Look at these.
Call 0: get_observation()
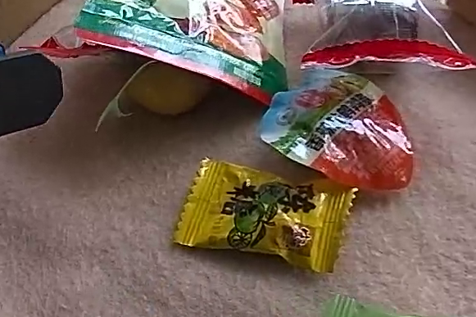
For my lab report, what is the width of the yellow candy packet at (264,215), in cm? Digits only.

2.4

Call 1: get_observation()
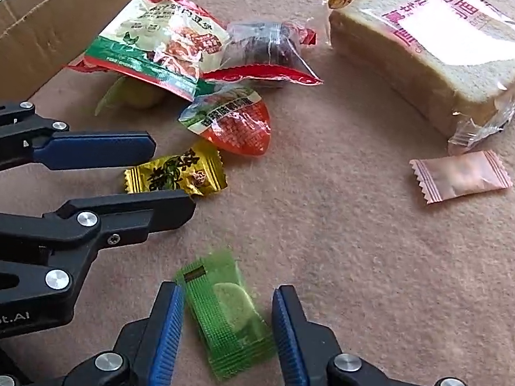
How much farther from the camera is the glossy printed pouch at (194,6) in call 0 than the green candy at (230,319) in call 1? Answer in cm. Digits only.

4.5

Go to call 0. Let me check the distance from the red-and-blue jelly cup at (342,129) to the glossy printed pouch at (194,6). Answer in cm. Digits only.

7.3

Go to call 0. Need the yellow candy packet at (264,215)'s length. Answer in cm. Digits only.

4.8

